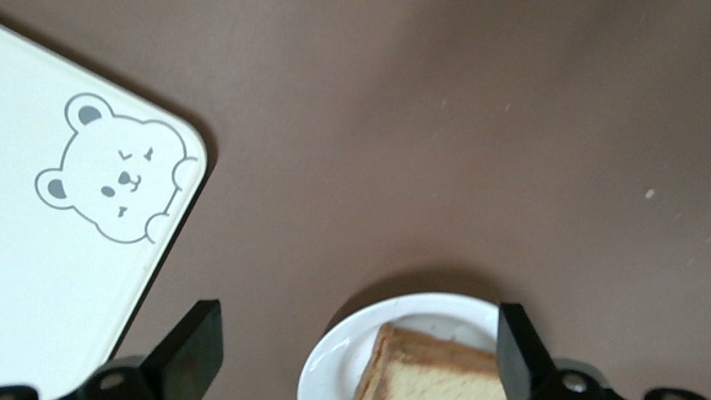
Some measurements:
> To aim at the plate at pixel [450, 317], where should the TCP go, across and up or down?
61 millimetres to the right, 120 millimetres down
> Find the distance between the plate at pixel [450, 317] and the camera.
411 millimetres
